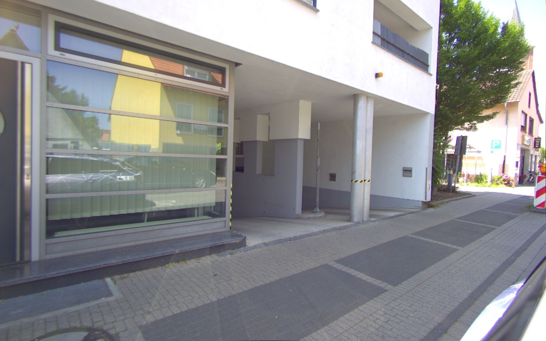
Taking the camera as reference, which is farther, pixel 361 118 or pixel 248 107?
pixel 248 107

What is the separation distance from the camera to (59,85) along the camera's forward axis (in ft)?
11.7

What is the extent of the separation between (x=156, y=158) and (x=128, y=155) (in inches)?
15.9

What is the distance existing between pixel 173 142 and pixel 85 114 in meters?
1.22

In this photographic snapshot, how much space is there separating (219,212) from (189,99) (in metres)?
7.14

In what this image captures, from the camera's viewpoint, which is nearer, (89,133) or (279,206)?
(89,133)

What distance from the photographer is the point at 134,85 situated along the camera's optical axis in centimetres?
413

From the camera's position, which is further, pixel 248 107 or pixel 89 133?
pixel 248 107

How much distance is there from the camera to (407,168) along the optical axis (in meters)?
9.43

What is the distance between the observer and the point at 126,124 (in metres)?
3.97

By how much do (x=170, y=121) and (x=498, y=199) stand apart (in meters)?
13.1

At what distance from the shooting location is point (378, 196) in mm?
10206

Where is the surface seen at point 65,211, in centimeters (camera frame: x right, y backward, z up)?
(-265, -366, -55)

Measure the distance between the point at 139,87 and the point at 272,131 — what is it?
4.81 m

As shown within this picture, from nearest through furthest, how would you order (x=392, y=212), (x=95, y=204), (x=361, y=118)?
(x=95, y=204) → (x=361, y=118) → (x=392, y=212)

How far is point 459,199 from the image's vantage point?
10786mm

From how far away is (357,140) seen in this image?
676 cm

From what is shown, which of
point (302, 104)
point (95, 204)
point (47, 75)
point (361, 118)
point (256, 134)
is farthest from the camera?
point (256, 134)

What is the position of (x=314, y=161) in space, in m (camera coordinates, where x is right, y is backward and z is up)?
(2.01, -12.54, 0.26)

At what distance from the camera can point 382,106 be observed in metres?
8.38

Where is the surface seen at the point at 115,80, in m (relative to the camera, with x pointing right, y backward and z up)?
(-2.16, -3.95, 1.17)

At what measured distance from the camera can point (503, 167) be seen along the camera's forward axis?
19.1 meters

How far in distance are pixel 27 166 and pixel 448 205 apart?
1092 centimetres
